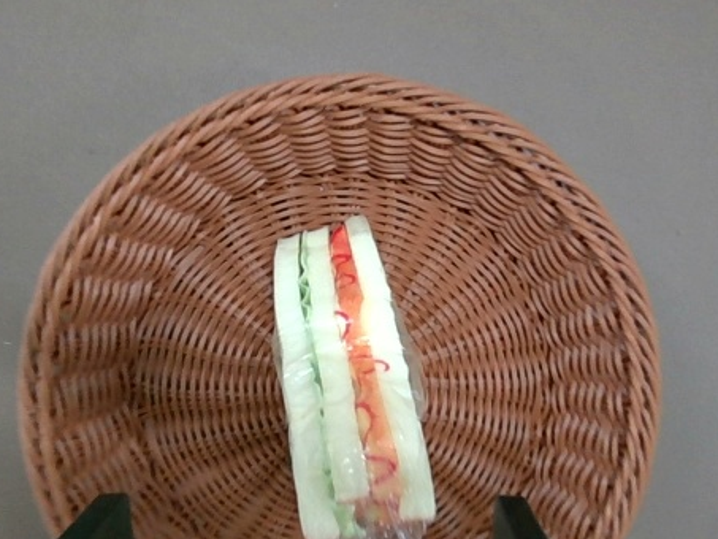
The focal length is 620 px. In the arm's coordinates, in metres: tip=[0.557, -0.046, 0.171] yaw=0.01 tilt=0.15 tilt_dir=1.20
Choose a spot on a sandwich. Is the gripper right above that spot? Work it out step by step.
Sandwich: pixel (351, 381)
Going straight down, the gripper lands at: (318, 451)
Error right in the image: about 0.012 m
Error up in the image: about 0.023 m
Image right, in the arm's axes = (cos(yaw), sin(yaw)) = (cos(0.01), sin(0.01)) = (1.000, 0.010)
Image up, in the arm's axes = (-sin(yaw), cos(yaw)) = (-0.010, 1.000)
Move = error right * image right + error up * image up = 0.012 * (1.000, 0.010) + 0.023 * (-0.010, 1.000) = (0.012, 0.023) m
Goal = tip + move = (0.557, -0.046) + (0.012, 0.023) = (0.569, -0.023) m
Distance to move = sqrt(0.012^2 + 0.023^2) = 0.026 m
Lined up (within 0.02 m)? 0.026 >= 0.02, so no
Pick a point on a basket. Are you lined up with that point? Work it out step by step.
Basket: pixel (168, 238)
Going straight down, the gripper lands at: (318, 451)
Error right in the image: about -0.074 m
Error up in the image: about 0.086 m
Image right, in the arm's axes = (cos(yaw), sin(yaw)) = (cos(0.01), sin(0.01)) = (1.000, 0.010)
Image up, in the arm's axes = (-sin(yaw), cos(yaw)) = (-0.010, 1.000)
Move = error right * image right + error up * image up = -0.074 * (1.000, 0.010) + 0.086 * (-0.010, 1.000) = (-0.075, 0.085) m
Goal = tip + move = (0.557, -0.046) + (-0.075, 0.085) = (0.482, 0.039) m
Distance to move = sqrt((-0.075)^2 + 0.085^2) = 0.113 m
Lined up (within 0.02 m)? 0.113 >= 0.02, so no
